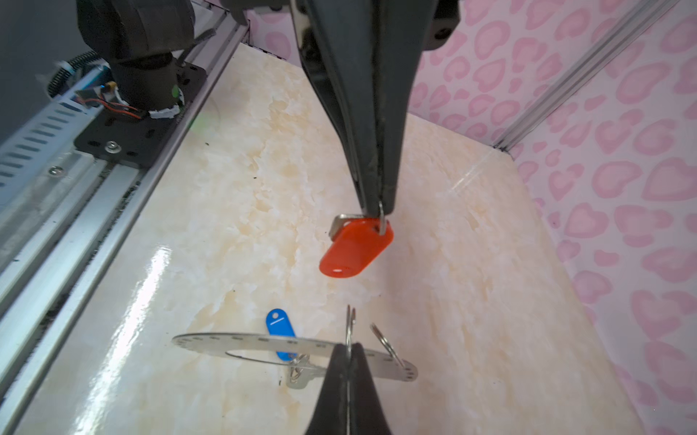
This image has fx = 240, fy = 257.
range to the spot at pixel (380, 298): 31 cm
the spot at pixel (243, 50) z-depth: 46 cm
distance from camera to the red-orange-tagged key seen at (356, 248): 10 cm
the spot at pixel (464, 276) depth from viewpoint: 38 cm
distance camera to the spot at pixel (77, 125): 28 cm
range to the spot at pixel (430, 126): 58 cm
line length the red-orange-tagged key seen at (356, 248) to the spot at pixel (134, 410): 22 cm
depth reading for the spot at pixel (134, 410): 19 cm
